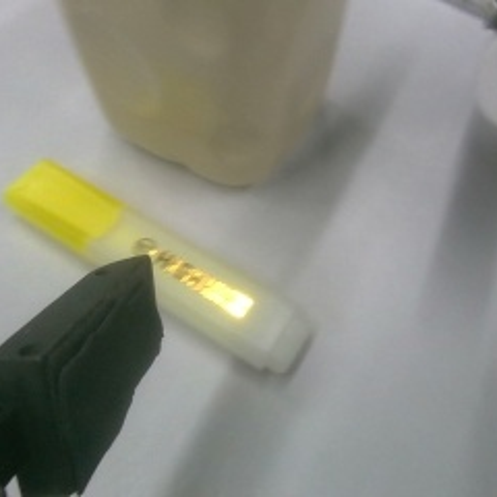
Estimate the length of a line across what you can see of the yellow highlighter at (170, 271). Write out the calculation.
Physical span ≈ 12.0 cm
Opposite edges: (21, 178), (298, 352)
Span in the image = √((298 - 21)² + (352 - 178)²) = 327 px
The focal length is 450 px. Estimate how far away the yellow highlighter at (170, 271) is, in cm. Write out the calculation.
Depth = focal length × physical span / span in the image = 450 × 12.0 / 327 = 16.5 cm
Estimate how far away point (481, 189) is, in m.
0.21
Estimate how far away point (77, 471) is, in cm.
6.4
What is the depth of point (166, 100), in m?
0.15
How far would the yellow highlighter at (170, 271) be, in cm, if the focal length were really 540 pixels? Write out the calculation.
Depth = focal length × physical span / span in the image = 540 × 12.0 / 327 = 19.8 cm
